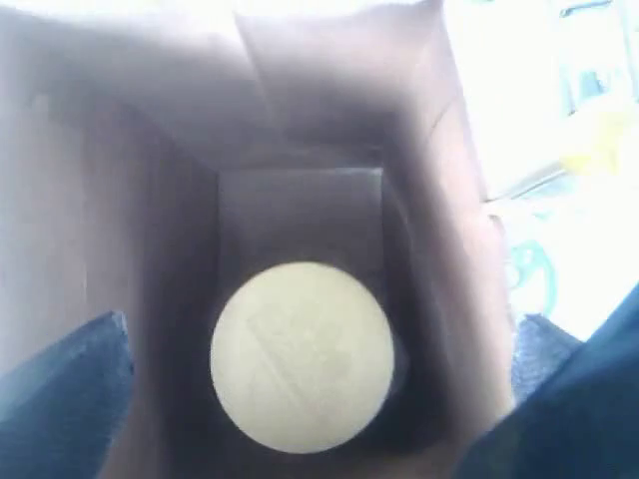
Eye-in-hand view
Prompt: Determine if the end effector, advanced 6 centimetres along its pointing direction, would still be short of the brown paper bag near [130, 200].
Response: yep

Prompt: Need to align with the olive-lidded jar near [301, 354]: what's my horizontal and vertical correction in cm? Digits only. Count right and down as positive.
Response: -1.0, 8.1

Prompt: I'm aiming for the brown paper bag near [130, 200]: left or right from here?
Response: left

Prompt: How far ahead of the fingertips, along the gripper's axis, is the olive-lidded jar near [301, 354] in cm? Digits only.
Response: 10.8

